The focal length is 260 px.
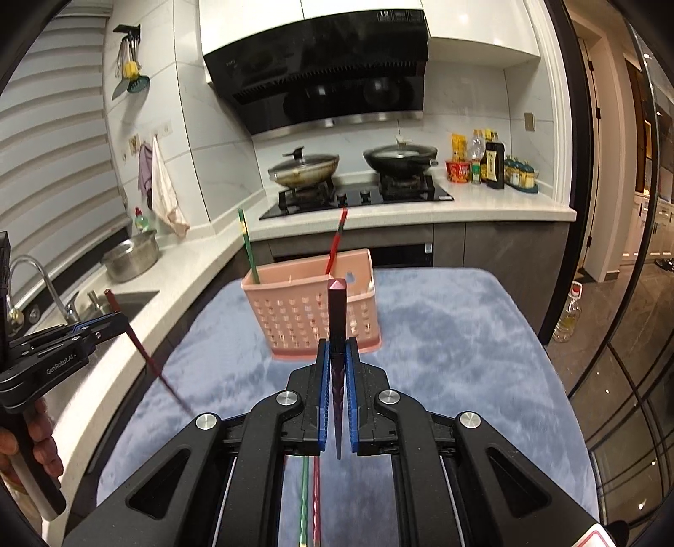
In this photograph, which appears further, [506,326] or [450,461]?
[506,326]

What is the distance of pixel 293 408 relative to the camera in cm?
6.9

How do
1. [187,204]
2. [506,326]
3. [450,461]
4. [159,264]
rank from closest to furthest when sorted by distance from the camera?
[450,461] → [506,326] → [159,264] → [187,204]

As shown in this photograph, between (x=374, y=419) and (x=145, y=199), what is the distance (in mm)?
1244

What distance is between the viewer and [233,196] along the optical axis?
1092 mm

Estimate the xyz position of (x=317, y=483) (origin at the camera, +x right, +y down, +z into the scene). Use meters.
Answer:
(-0.024, 0.228, 0.233)

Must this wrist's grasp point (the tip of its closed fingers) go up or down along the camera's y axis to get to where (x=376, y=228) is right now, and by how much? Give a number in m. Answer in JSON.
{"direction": "up", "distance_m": 0.223}

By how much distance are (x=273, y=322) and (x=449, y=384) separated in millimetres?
272

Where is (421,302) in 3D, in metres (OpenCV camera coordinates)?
(0.159, 0.038, 0.481)

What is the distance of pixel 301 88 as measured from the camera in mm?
951

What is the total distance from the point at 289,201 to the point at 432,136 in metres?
0.827

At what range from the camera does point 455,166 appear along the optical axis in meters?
1.075

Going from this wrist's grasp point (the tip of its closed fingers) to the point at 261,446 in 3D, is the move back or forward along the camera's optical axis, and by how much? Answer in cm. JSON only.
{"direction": "back", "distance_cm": 7.7}

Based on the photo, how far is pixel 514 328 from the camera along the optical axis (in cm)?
37.0

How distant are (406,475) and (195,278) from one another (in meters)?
0.726

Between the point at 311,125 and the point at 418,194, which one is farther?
the point at 311,125

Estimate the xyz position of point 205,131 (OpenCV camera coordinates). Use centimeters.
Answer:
(-54.5, -61.8, 83.5)

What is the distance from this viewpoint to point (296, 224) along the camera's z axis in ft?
2.905

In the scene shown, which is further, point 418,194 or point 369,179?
point 369,179

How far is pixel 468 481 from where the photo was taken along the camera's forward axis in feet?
0.138

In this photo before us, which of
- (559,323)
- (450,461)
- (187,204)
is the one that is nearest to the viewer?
(450,461)

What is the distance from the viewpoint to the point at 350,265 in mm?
396

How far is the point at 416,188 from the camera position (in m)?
1.012

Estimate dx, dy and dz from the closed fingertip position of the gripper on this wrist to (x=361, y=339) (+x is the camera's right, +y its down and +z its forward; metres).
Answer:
(0.034, 0.051, 0.267)

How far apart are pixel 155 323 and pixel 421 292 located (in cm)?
59.1

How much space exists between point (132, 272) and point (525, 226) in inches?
57.68

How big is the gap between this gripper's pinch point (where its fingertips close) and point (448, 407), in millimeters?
243
